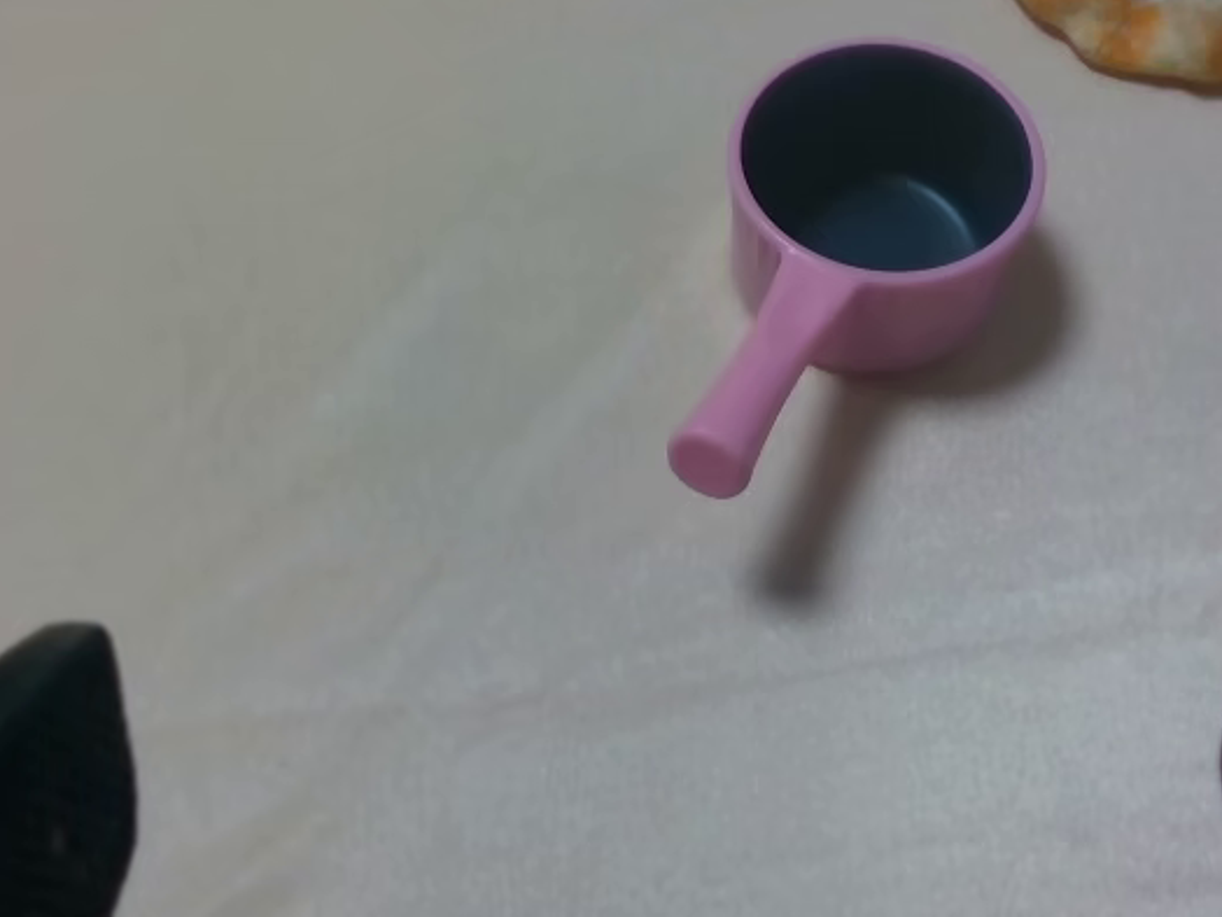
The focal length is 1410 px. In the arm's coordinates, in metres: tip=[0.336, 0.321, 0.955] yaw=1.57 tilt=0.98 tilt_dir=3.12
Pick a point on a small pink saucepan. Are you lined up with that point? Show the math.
Small pink saucepan: at (885, 164)
Where the gripper would land if it went straight down: below the image
Offset right in the image ≈ 0.089 m
Offset up in the image ≈ 0.252 m
Image right, in the arm's axes = (cos(yaw), sin(yaw)) = (cos(1.57), sin(1.57)) = (0.001, 1.000)
Image up, in the arm's axes = (-sin(yaw), cos(yaw)) = (-1.000, 0.001)
Move = offset right * image right + offset up * image up = 0.089 * (0.001, 1.000) + 0.252 * (-1.000, 0.001) = (-0.252, 0.089) m
Target = tip + move = (0.336, 0.321) + (-0.252, 0.089) = (0.084, 0.410) m
Distance to move = sqrt((-0.252)^2 + 0.089^2) = 0.267 m
Lined up (within 0.02 m)? 0.267 >= 0.02, so no
